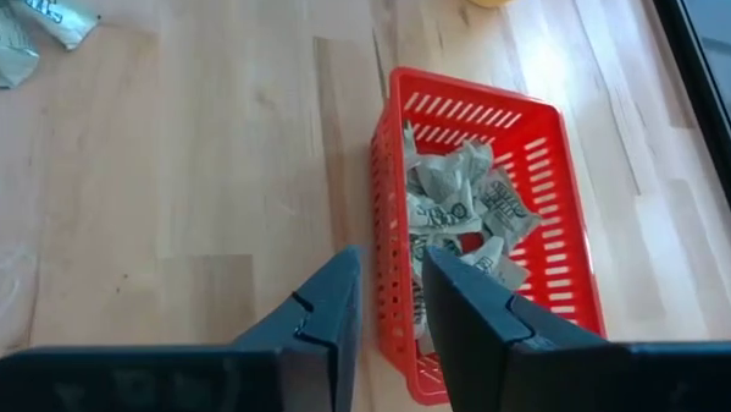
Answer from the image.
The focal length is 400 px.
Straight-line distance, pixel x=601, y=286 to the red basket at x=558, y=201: 4.1 in.
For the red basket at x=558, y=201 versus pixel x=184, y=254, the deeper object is the red basket at x=558, y=201.
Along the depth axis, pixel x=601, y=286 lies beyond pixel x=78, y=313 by 4.8 in.
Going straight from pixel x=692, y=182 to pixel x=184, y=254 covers 17.1 in.
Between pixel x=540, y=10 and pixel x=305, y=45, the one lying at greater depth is pixel x=540, y=10.
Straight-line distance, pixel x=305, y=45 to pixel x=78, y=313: 7.3 in.
